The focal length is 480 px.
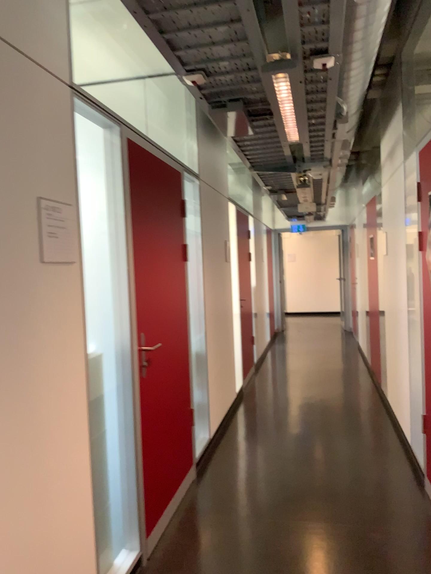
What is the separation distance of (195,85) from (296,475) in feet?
8.27

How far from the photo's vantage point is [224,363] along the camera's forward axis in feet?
14.7

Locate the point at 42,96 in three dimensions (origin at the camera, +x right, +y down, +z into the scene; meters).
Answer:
(-0.58, -0.64, 1.62)

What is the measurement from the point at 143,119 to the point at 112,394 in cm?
236

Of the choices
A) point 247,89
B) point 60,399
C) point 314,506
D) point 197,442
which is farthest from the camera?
point 197,442

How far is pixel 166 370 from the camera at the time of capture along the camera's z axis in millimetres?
2891

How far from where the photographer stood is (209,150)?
14.2 feet

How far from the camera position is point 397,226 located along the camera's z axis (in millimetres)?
3766

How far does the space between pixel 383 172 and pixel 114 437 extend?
2861 millimetres

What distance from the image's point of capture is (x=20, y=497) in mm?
1437

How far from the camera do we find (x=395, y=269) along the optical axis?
154 inches

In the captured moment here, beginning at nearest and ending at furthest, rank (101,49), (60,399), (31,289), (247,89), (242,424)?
(31,289) < (60,399) < (247,89) < (101,49) < (242,424)

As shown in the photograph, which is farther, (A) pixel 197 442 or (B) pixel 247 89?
(A) pixel 197 442

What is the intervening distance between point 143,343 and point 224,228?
2.33 metres

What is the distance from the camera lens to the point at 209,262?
163 inches

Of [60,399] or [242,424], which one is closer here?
[60,399]

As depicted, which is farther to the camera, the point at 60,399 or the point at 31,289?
the point at 60,399

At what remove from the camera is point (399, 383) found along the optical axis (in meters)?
3.83

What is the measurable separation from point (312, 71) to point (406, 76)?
1.61 meters

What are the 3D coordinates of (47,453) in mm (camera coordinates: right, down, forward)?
(-555, 550, 1579)

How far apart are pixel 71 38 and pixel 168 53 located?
227 cm

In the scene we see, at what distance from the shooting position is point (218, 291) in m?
4.36

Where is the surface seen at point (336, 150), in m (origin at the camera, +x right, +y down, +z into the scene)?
(0.93, -1.04, 3.70)
